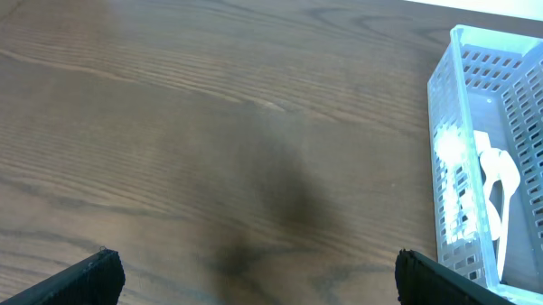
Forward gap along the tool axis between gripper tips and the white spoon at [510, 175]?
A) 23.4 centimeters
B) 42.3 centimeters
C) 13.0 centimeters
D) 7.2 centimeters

A)

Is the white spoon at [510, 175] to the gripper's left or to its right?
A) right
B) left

A)

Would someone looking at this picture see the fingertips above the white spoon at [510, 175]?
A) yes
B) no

B)

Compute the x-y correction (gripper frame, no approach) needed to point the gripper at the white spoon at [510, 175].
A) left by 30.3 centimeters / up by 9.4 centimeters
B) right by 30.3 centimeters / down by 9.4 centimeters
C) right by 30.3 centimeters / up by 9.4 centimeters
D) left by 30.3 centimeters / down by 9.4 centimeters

B)

